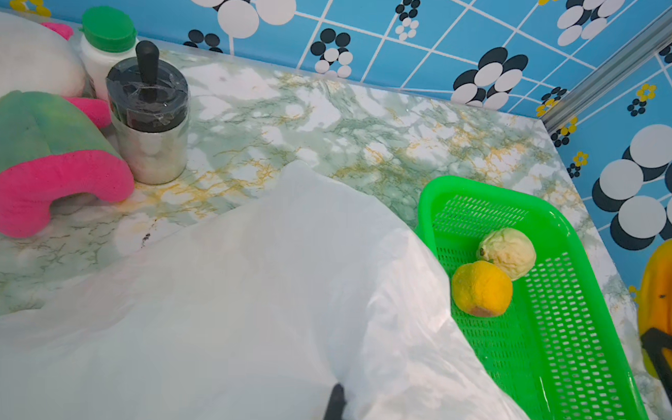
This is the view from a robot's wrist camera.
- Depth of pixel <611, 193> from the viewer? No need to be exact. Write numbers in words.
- six hundred ninety-seven millimetres
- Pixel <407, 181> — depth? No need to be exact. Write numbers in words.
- five hundred twenty-six millimetres
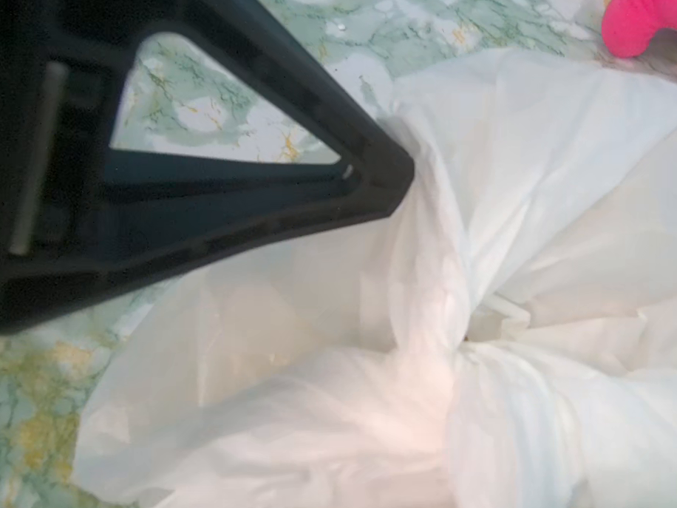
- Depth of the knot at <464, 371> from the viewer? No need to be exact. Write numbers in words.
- one hundred three millimetres
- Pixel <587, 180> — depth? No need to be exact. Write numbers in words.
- one hundred eight millimetres
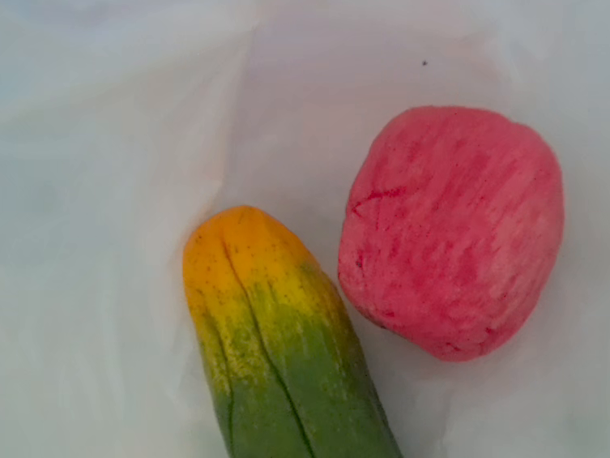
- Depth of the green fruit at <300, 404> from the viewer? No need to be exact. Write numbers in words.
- one hundred sixty-two millimetres
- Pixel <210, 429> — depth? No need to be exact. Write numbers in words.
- two hundred sixteen millimetres
